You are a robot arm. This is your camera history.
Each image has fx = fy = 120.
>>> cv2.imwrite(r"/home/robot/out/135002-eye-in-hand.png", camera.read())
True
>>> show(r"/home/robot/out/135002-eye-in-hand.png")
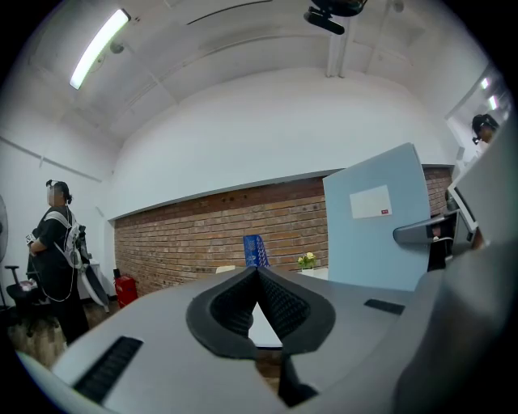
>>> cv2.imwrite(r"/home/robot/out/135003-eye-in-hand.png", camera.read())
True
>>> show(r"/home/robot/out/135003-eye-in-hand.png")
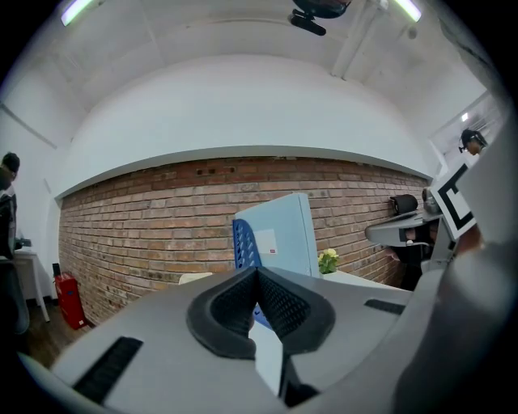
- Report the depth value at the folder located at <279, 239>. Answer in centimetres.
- The camera is 25.2 cm from the folder located at <279, 239>.
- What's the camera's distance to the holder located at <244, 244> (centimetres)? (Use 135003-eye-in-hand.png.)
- Roughly 33.4 cm from the viewpoint.
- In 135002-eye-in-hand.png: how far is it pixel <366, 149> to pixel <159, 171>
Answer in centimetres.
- ~197.8 cm
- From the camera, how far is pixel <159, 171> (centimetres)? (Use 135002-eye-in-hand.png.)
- 108.0 cm or so.
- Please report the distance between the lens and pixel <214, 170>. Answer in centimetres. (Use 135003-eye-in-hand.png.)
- Approximately 66.3 cm.
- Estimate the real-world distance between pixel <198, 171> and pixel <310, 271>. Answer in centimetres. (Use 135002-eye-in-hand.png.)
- roughly 111.5 cm
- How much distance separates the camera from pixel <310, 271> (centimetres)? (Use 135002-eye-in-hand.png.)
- Maybe 63.9 cm.
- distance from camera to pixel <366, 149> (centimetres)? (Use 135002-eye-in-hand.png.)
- Estimated at 73.2 cm.
